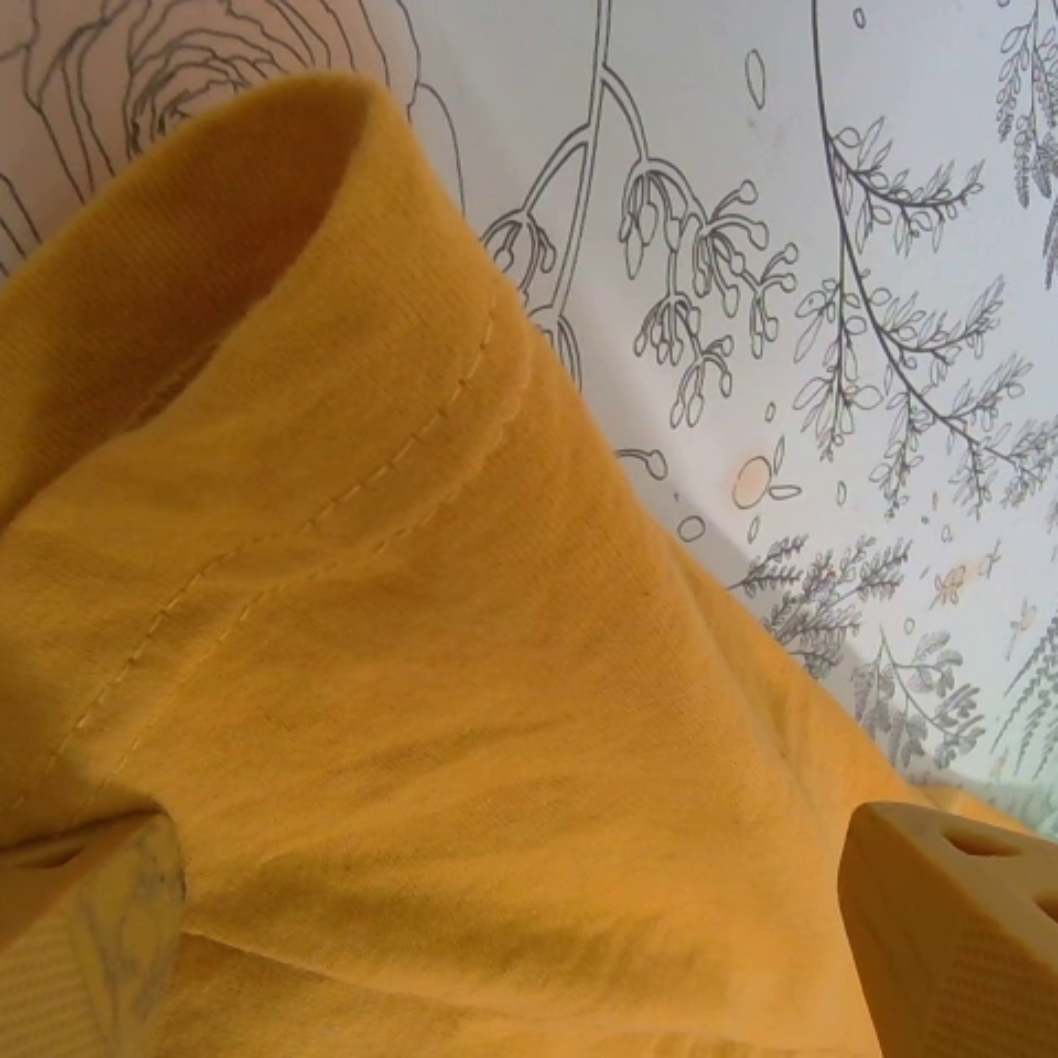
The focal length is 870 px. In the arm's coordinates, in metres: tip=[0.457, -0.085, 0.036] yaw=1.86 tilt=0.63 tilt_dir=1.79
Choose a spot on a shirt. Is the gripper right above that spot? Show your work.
Shirt: at (347, 662)
Where the gripper would land: (446, 786)
Offset right in the picture ≈ -0.009 m
Offset up in the picture ≈ 0.022 m
Picture right, in the arm's axes = (cos(yaw), sin(yaw)) = (cos(1.86), sin(1.86)) = (-0.285, 0.958)
Picture up, in the arm's axes = (-sin(yaw), cos(yaw)) = (-0.958, -0.285)
Move = offset right × picture right + offset up × picture up = -0.009 × (-0.285, 0.958) + 0.022 × (-0.958, -0.285) = (-0.019, -0.015) m
Goal = tip + move = (0.457, -0.085) + (-0.019, -0.015) = (0.438, -0.100) m
Distance to move = √((-0.019)² + (-0.015)²) = 0.024 m
Lined up (within 0.02 m)? 0.024 ≥ 0.02, so no
